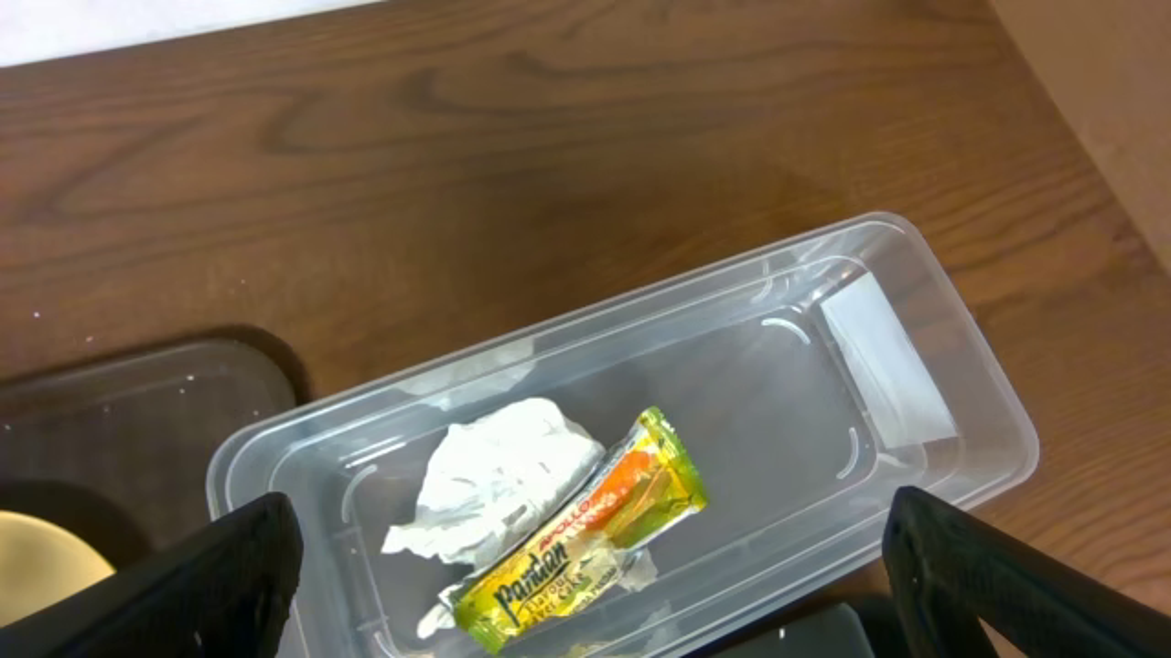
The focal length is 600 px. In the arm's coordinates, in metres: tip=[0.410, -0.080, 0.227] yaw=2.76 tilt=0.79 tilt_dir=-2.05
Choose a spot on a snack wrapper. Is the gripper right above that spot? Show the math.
Snack wrapper: pixel (641, 494)
Spot straight below the gripper: (539, 545)
Error right in the picture ≈ 0.047 m
Error up in the picture ≈ 0.023 m
Picture right, in the arm's axes = (cos(yaw), sin(yaw)) = (cos(2.76), sin(2.76)) = (-0.928, 0.372)
Picture up, in the arm's axes = (-sin(yaw), cos(yaw)) = (-0.372, -0.928)
Move = error right · picture right + error up · picture up = 0.047 · (-0.928, 0.372) + 0.023 · (-0.372, -0.928) = (-0.052, -0.004) m
Goal = tip + move = (0.410, -0.080) + (-0.052, -0.004) = (0.358, -0.084) m
Distance to move = √((-0.052)² + (-0.004)²) = 0.052 m
Lined up (within 0.02 m)? 0.052 ≥ 0.02, so no
